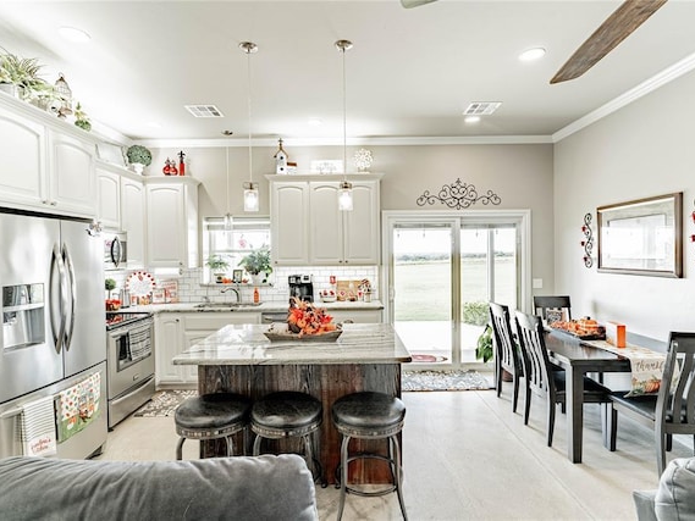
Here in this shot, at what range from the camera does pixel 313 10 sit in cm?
242

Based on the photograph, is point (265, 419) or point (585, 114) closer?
point (265, 419)

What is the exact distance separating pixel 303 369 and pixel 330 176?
279 cm

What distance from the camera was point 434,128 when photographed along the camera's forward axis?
15.7 feet

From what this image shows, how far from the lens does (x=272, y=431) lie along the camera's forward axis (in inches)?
86.3

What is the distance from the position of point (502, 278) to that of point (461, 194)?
4.02 feet

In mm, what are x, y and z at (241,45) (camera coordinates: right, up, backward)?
(-732, 1482, -2810)

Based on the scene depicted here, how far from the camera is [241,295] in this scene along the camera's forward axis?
5.19 meters

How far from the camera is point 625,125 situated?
12.6ft

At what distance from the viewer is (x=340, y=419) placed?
2.24 m

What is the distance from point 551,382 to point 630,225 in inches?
68.5

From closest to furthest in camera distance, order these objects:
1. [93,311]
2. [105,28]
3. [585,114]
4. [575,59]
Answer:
[575,59] < [105,28] < [93,311] < [585,114]

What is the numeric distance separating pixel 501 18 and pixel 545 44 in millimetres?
532

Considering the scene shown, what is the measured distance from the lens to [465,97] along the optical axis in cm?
378

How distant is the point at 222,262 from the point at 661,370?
4445 millimetres

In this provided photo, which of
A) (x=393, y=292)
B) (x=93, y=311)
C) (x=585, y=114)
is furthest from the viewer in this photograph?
(x=393, y=292)

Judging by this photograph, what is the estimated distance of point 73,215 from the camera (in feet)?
9.60

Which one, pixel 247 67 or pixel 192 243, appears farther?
pixel 192 243

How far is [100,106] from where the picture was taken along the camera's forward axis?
12.9 feet

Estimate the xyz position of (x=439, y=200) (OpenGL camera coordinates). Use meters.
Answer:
(1.16, 0.76, -5.17)

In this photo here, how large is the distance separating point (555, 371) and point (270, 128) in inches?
152

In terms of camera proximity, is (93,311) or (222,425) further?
(93,311)

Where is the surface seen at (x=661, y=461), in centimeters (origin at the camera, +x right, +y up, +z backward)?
(201, -129, -262)
